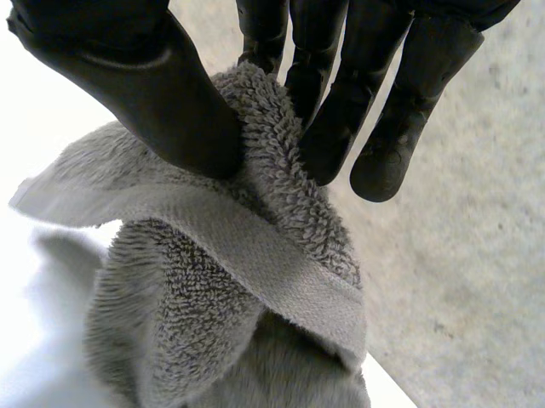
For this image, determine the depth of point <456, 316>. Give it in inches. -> roughly 18.5in
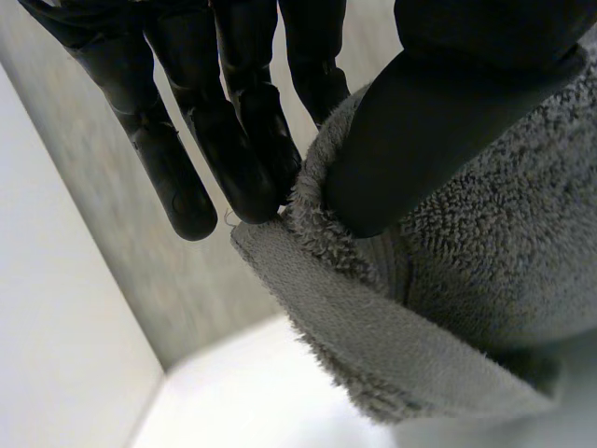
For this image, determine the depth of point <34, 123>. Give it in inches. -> roughly 24.4in
